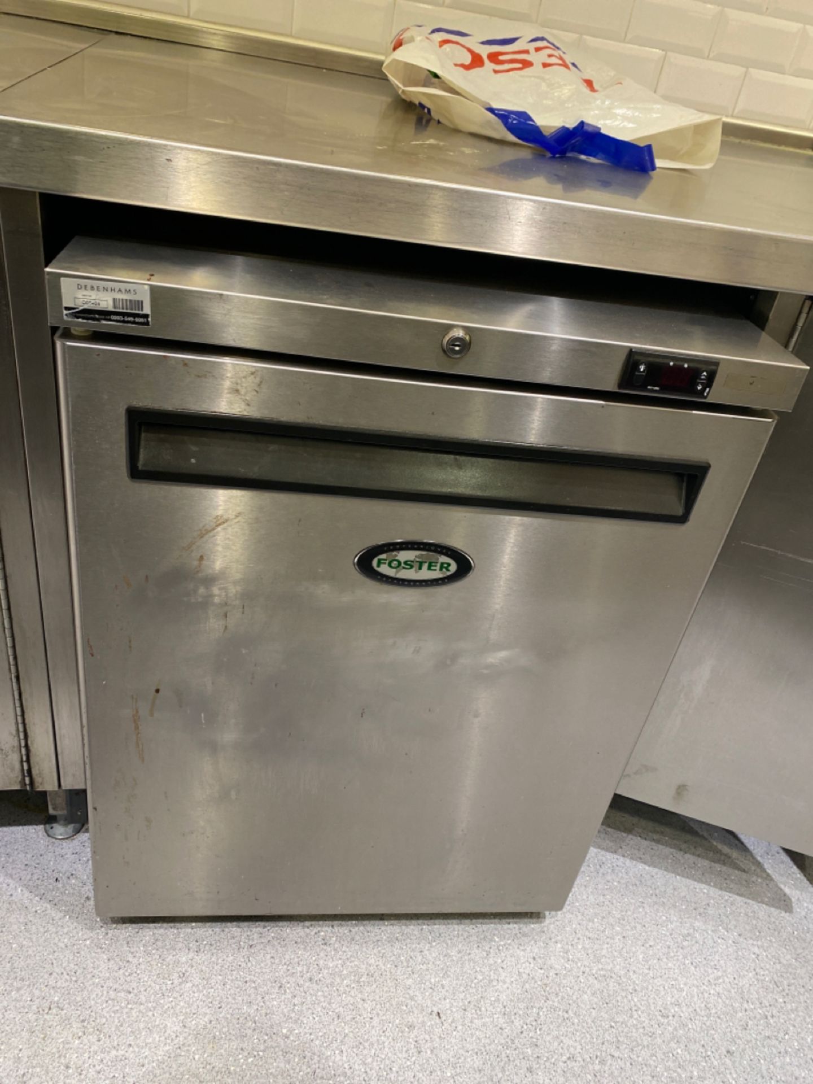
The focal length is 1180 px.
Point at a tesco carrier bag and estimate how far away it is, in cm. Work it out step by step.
Pixel: (543, 96)
Endpoints: (390, 51), (718, 149)
Size in pixels = sqrt((718 - 390)^2 + (149 - 51)^2) = 342 px
Actual size ≈ 39.3 cm
Distance = focal length * actual size / size in pixels = 1180 * 39.3 / 342 = 135.6 cm
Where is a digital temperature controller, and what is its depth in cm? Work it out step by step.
Pixel: (668, 375)
Endpoints: (623, 371), (713, 379)
Size in pixels = sqrt((713 - 623)^2 + (379 - 371)^2) = 90 px
Actual size ≈ 8.9 cm
Distance = focal length * actual size / size in pixels = 1180 * 8.9 / 90 = 116.7 cm
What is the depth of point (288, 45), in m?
1.598
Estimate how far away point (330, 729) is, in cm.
136.5
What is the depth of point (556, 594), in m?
1.283
